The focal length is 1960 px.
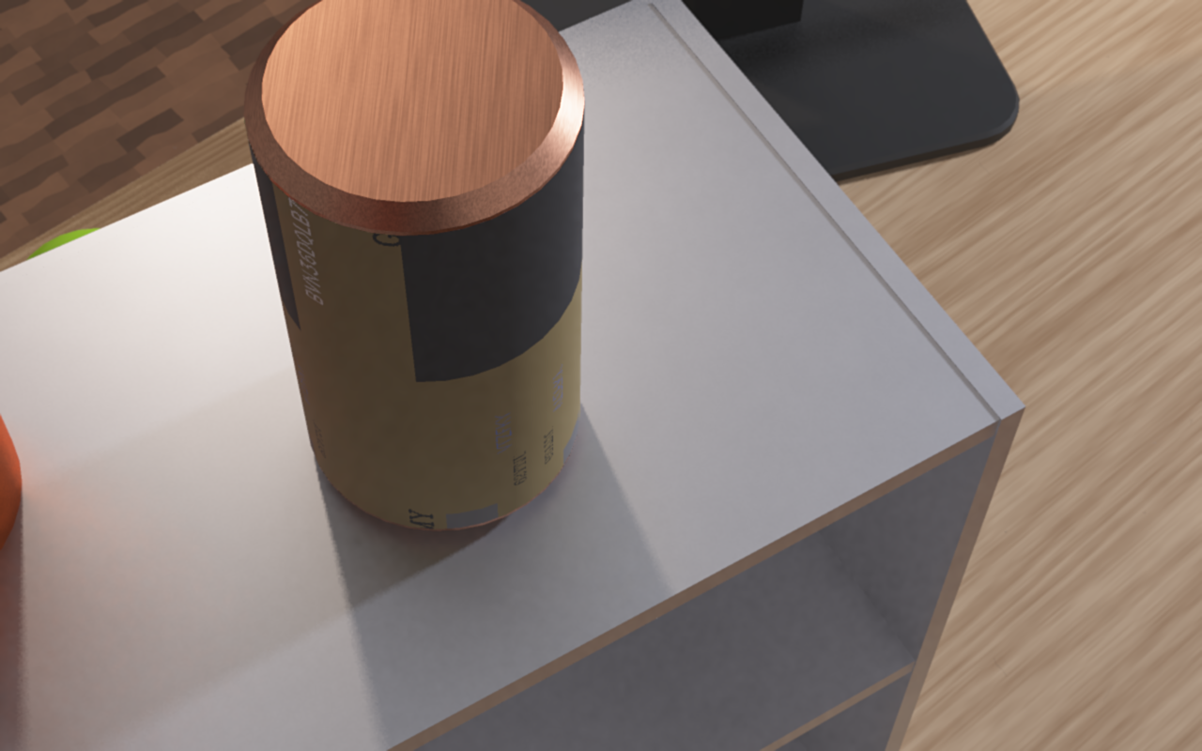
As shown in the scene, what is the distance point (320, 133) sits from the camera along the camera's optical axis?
370mm

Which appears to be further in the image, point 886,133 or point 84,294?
point 886,133

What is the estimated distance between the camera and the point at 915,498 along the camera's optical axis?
1.792 feet

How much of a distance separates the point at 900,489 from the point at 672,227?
10.4cm

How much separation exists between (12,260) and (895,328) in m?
0.491

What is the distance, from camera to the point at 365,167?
0.366 metres

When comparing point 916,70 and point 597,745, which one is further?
point 916,70

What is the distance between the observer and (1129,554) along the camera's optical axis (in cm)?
78.5

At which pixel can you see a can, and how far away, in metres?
(426, 247), 0.367 metres

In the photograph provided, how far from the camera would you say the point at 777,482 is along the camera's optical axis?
1.545 ft

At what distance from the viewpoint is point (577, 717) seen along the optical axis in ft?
1.920

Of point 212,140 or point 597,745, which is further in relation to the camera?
point 212,140

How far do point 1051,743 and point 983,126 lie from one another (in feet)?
0.974

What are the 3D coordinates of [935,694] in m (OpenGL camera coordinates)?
(0.128, -0.122, -0.750)

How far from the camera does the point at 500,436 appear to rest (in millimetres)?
430

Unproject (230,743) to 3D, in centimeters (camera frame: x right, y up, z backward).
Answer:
(-8.2, -8.1, -43.2)

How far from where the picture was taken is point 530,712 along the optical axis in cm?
58.6

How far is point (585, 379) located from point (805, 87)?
0.451 metres
